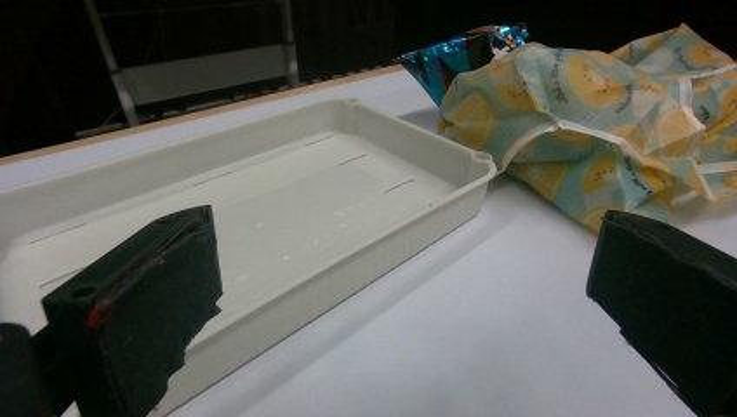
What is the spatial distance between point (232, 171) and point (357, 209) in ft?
0.419

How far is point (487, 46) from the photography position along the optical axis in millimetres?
362

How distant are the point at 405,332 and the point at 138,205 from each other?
9.25 inches

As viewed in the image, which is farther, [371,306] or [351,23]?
[351,23]

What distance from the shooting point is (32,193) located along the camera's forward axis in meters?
0.260

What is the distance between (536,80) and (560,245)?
0.402ft

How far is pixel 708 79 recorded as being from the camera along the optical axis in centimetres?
28.7

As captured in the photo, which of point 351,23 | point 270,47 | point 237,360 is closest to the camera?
point 237,360

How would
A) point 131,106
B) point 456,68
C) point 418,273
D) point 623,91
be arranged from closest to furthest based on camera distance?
1. point 418,273
2. point 623,91
3. point 456,68
4. point 131,106

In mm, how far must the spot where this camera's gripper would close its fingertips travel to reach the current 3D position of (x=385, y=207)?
186

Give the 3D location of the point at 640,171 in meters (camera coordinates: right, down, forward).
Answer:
(0.189, -0.026, 0.260)

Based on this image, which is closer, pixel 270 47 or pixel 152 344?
pixel 152 344

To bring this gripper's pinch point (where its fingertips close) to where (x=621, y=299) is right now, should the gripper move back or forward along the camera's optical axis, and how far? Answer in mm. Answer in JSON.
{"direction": "back", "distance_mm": 33}

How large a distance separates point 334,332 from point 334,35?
2.097 meters

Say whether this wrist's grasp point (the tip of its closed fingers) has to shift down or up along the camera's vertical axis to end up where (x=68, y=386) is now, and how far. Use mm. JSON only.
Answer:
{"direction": "down", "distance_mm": 20}

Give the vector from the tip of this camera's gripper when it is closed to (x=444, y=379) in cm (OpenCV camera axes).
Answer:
(2.8, 7.7, 7.3)

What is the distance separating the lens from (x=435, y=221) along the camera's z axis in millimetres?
251

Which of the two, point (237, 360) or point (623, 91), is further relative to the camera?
point (623, 91)

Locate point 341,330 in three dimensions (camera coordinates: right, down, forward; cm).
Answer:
(-1.5, 6.8, 20.9)

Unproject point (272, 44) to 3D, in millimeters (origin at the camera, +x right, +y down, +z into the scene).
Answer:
(-463, -788, 1800)

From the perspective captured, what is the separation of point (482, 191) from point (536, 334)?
107mm

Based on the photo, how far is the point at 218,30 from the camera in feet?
5.318

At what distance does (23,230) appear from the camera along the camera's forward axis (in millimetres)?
261

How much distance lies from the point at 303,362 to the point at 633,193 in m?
0.242

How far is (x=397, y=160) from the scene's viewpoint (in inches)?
14.00

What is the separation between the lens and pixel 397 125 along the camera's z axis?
1.145 ft

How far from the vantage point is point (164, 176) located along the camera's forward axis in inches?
12.30
